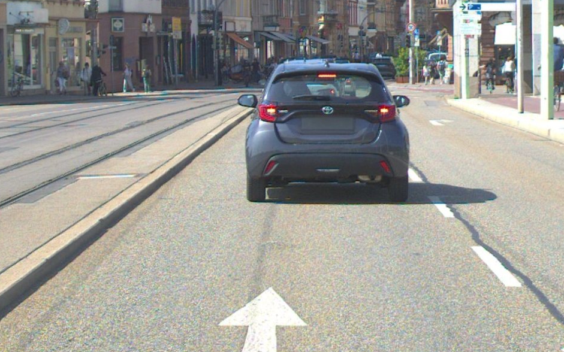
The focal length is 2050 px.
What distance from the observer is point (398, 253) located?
53.3 feet

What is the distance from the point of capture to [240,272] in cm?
1481

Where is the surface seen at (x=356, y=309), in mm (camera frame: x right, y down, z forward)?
(459, 810, 12582)

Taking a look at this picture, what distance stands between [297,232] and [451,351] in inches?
297

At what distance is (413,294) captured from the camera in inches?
531

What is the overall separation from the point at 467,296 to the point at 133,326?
2.55 metres

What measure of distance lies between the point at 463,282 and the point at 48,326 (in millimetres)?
3551

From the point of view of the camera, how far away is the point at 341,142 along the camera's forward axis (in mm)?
21042

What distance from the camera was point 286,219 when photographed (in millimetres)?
19492

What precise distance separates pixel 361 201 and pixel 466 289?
839 centimetres

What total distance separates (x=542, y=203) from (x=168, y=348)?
1127cm

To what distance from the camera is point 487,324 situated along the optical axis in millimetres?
11887

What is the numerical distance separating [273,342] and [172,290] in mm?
2571

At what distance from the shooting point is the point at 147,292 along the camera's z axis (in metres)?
13.6

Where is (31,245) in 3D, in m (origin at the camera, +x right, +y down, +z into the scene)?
(-1.94, 0.53, 16.00)

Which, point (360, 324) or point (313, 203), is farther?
point (313, 203)

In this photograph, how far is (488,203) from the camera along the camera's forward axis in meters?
21.6

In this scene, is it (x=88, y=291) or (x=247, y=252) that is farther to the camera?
(x=247, y=252)

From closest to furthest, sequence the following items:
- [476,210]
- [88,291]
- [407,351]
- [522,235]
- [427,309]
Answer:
[407,351] → [427,309] → [88,291] → [522,235] → [476,210]

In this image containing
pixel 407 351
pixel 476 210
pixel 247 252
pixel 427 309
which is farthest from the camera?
pixel 476 210

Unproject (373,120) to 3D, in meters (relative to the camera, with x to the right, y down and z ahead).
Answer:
(0.96, -0.58, 21.36)

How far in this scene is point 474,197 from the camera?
2264cm

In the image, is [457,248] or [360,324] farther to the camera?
[457,248]
